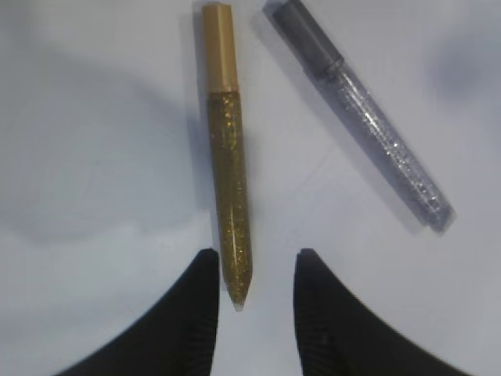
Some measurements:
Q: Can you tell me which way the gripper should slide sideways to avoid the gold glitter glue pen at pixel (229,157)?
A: right
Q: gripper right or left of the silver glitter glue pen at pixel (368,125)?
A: left
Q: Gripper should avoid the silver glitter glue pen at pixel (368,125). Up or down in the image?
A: down
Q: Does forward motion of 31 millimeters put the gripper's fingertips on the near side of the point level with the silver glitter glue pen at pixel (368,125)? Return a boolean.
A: true
